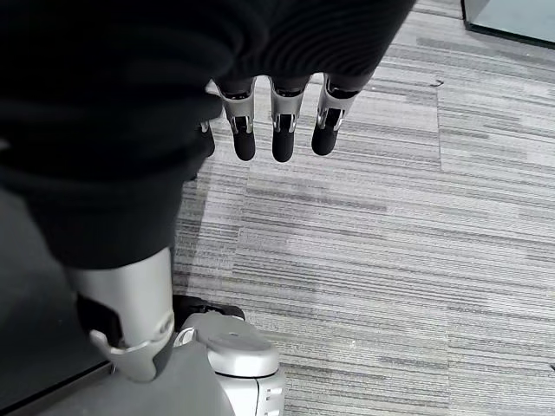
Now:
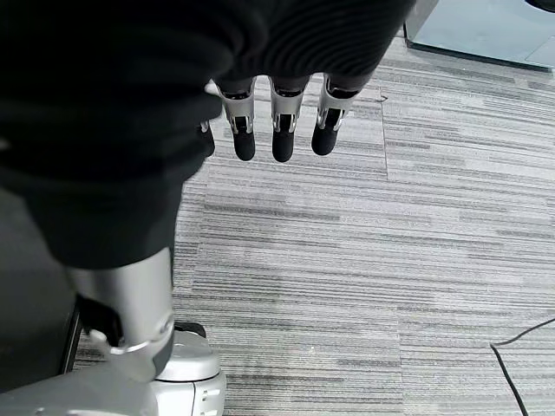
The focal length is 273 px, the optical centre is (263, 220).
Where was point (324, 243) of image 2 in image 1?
[369, 235]
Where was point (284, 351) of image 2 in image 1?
[324, 342]
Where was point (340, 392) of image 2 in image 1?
[381, 390]
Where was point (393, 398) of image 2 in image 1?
[438, 401]
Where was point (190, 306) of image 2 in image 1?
[230, 289]
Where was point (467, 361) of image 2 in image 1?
[521, 369]
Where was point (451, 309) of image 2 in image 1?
[506, 313]
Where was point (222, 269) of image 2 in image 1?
[262, 254]
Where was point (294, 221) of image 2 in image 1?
[337, 209]
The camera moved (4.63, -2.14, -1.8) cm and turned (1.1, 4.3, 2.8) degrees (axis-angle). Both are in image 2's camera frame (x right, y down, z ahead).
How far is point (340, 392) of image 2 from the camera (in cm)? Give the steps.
Same point in image 1: (381, 390)
Lens distortion: small
With the camera's turn undone = (381, 390) rotated by (-1.1, -4.3, -2.8) degrees = (367, 387)
Disparity in x = 367 - 340 = 27 px
Pixels from centre = 367 - 263 = 104 px
Depth = (focal length * move right - pixels from centre * move ahead) / disparity = (273 * 4.63 - 104 * (-1.8)) / 27 = (1263.99 - (-187.2)) / 27 = 1451.19 / 27 = 53.7 cm
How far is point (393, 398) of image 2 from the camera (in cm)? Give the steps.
Same point in image 1: (438, 401)
Lens distortion: small
With the camera's turn undone = (438, 401) rotated by (-1.1, -4.3, -2.8) degrees = (421, 392)
Disparity in x = 421 - 393 = 28 px
Pixels from centre = 421 - 263 = 158 px
Depth = (focal length * move right - pixels from centre * move ahead) / disparity = (273 * 4.63 - 158 * (-1.8)) / 28 = (1263.99 - (-284.4)) / 28 = 1548.39 / 28 = 55.3 cm
